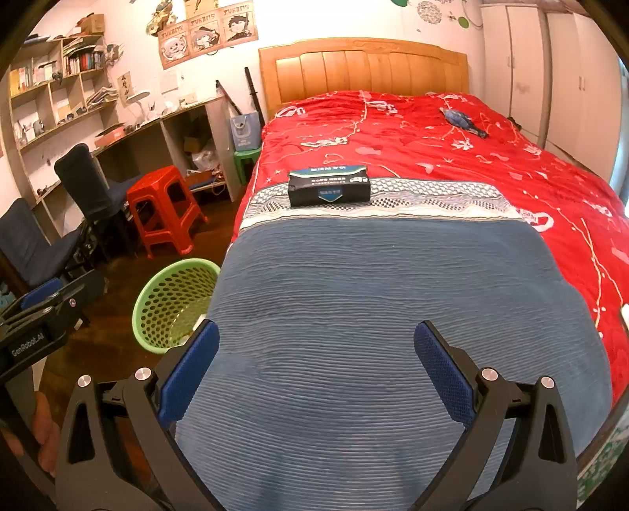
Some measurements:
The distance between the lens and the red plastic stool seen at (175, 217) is 119.0cm.
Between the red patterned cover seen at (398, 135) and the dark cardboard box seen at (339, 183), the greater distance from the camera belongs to the red patterned cover.
